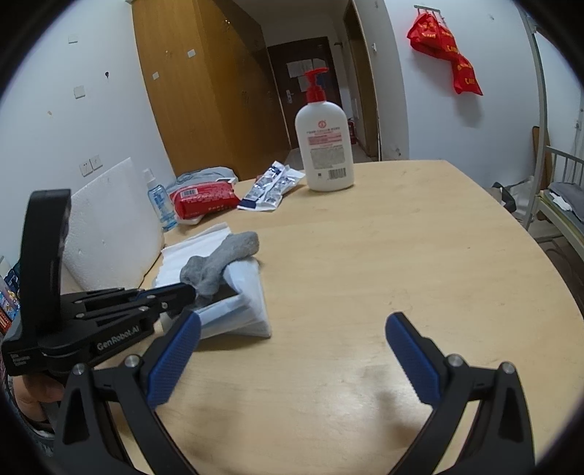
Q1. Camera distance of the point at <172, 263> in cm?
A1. 28.0 cm

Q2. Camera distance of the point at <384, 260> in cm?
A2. 21.2 cm

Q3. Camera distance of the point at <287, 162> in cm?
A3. 315.3 cm

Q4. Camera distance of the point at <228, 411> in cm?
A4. 12.4 cm

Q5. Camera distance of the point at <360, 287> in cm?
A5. 19.2 cm

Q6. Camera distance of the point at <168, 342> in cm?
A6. 7.8 cm

